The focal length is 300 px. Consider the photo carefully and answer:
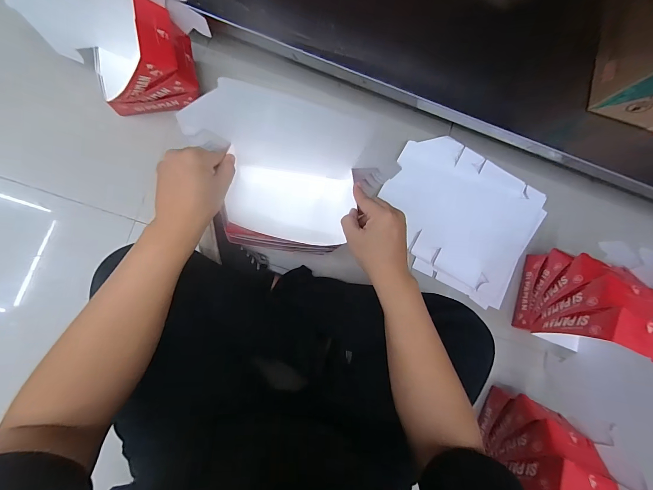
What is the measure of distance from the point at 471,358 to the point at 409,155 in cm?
45.0

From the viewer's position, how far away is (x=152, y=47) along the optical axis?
487 mm

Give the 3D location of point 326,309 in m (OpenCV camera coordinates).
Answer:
(0.000, 0.130, 0.597)

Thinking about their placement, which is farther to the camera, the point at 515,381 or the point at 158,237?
the point at 515,381

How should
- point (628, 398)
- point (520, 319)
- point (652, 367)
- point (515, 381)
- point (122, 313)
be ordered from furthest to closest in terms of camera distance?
point (515, 381) > point (520, 319) > point (628, 398) > point (652, 367) > point (122, 313)

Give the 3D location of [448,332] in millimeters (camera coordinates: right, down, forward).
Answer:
(214, 154, 520)

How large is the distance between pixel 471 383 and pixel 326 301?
0.285 meters

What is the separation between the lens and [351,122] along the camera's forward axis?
0.745m

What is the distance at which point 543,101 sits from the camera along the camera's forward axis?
2.467 ft

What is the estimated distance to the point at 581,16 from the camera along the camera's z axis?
0.671 metres

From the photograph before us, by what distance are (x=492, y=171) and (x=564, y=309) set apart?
0.339 meters

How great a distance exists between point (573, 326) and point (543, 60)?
2.194 ft

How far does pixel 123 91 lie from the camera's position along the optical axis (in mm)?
533

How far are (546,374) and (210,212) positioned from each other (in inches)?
31.94

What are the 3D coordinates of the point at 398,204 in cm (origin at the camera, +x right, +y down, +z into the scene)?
(16.4, -9.3, 67.6)

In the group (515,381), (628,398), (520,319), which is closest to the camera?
(628,398)

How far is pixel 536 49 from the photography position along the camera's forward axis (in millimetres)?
784

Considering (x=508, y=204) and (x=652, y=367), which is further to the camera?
(x=508, y=204)

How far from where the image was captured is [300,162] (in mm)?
790

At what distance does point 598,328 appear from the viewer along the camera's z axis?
1.626ft

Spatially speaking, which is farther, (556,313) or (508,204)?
(508,204)

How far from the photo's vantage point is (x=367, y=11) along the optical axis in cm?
69.6

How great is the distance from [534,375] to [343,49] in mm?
933
